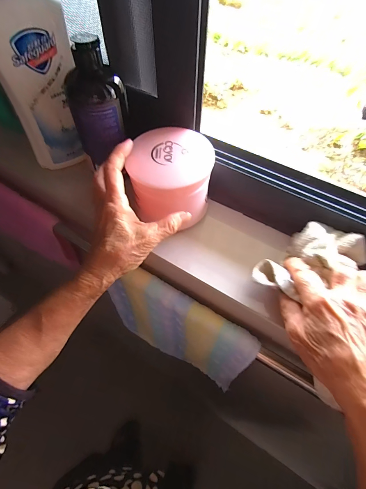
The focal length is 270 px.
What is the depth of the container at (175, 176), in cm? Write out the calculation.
Edges: (189, 129), (189, 226)
Physical size ≈ 11.9 cm
Apparent size = 226 - 129 = 97 px
Distance from the camera = focal length · physical size / apparent size = 270 · 11.9 / 97 = 33.1 cm
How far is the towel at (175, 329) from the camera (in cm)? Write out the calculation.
Edges: (112, 284), (246, 368)
Physical size ≈ 24.4 cm
Apparent size = √((246 - 112)² + (368 - 284)²) = 158 px
Distance from the camera = focal length · physical size / apparent size = 270 · 24.4 / 158 = 41.7 cm
